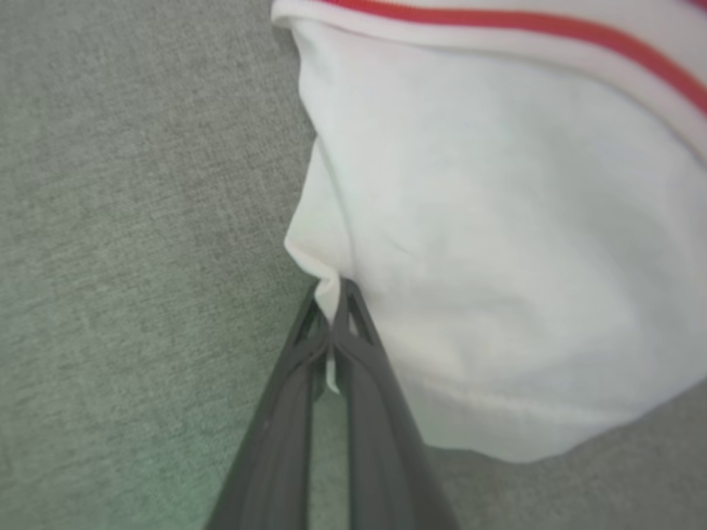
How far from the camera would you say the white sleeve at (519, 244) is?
10.5 centimetres
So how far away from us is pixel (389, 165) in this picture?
10.6 centimetres
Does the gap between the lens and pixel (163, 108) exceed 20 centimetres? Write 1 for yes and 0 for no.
0
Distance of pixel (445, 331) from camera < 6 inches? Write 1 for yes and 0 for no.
1
